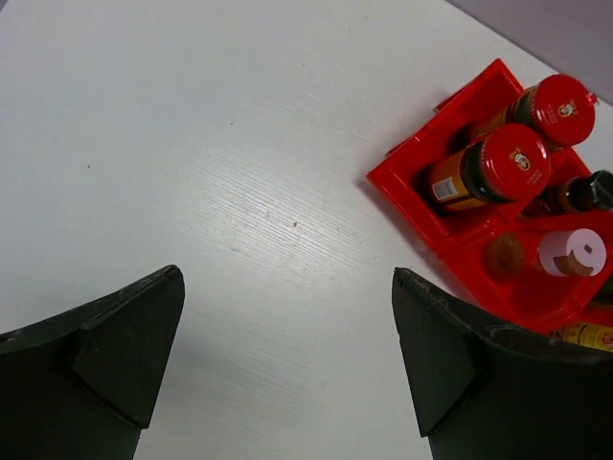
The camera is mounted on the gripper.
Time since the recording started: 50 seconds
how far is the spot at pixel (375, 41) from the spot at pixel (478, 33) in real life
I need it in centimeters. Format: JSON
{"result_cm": 14.7}
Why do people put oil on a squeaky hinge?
Oil reduces the friction between the moving parts, which stops the squeak.
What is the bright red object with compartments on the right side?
It is a red plastic tray or rack holding several jars and bottles.
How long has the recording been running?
50 seconds.
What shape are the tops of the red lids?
The tops of the red lids are round.
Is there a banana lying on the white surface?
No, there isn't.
